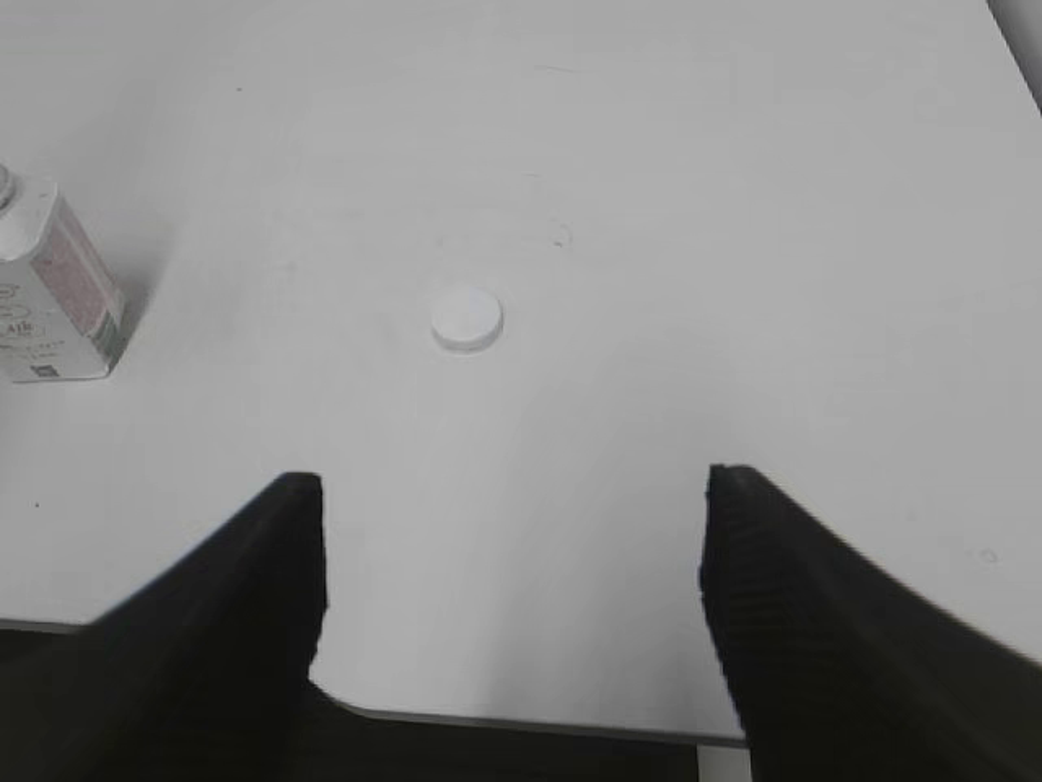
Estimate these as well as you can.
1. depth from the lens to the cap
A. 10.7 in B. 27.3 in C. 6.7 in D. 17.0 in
D
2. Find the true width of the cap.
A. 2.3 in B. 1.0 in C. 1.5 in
C
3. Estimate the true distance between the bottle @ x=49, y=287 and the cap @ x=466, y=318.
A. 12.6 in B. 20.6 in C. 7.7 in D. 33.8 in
C
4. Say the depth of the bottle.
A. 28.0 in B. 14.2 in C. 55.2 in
B
